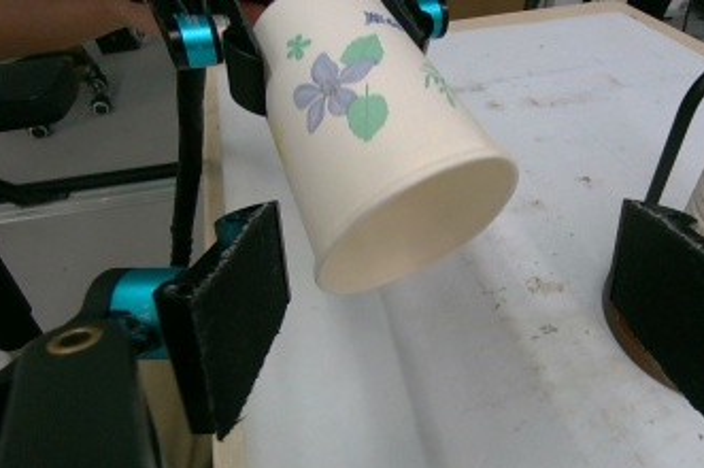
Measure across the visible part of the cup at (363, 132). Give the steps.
Actual size ≈ 5.3 cm
Edges: (281, 157), (461, 103)
Size in the image = sqrt((461 - 281)^2 + (157 - 103)^2) = 188 px
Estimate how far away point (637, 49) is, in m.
0.507
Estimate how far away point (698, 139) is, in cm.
38.1
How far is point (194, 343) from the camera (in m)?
0.069
